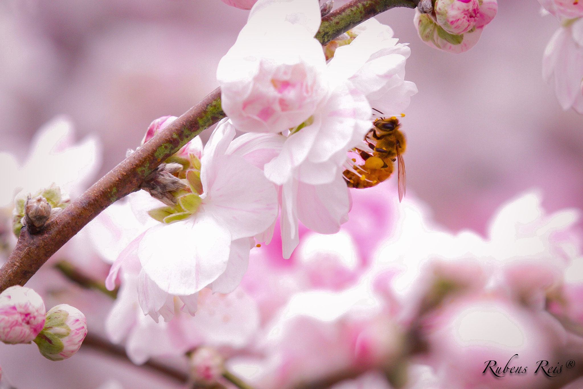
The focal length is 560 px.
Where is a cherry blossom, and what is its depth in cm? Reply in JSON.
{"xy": [203, 233], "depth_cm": 8.1}
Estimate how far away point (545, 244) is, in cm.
14.0
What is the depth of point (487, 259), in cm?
14.3
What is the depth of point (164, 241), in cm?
8.0
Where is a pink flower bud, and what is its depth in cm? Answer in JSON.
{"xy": [443, 36], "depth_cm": 9.6}
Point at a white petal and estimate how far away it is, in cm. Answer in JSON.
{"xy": [185, 253], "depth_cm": 7.8}
